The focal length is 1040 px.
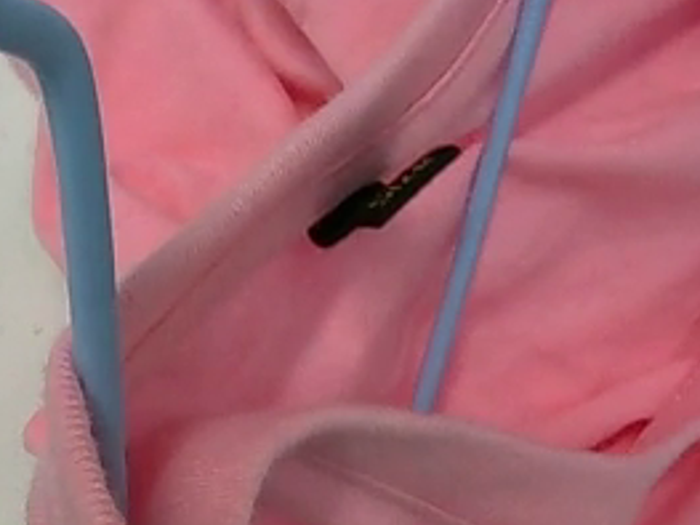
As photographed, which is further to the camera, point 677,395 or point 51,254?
point 51,254

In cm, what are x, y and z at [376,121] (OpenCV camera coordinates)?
(0.4, -2.3, 18.3)

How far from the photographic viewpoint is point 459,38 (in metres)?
0.19

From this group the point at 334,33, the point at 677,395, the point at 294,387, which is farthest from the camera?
the point at 334,33

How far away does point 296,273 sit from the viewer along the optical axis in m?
0.18

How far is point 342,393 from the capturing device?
0.590 feet

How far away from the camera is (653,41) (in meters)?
0.22

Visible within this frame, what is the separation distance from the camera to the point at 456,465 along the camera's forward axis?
0.17 meters

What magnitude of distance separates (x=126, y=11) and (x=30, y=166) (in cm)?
5.1

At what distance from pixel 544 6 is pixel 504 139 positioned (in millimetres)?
25

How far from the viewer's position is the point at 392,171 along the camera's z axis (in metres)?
0.19

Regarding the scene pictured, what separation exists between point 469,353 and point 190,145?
9.3 centimetres

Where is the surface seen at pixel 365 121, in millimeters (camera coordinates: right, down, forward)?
(2, -23, 182)

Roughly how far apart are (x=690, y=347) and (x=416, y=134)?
0.07 metres

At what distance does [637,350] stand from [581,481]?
1.46 inches

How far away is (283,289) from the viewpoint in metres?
0.18

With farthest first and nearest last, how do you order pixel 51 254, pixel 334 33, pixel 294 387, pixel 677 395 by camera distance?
1. pixel 51 254
2. pixel 334 33
3. pixel 677 395
4. pixel 294 387

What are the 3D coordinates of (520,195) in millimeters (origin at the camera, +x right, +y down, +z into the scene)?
(30, -11, 197)

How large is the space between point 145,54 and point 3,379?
9.7 centimetres

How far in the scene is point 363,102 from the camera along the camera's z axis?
18.0 cm

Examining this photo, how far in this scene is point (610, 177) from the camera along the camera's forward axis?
7.82 inches

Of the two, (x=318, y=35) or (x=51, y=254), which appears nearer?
(x=318, y=35)
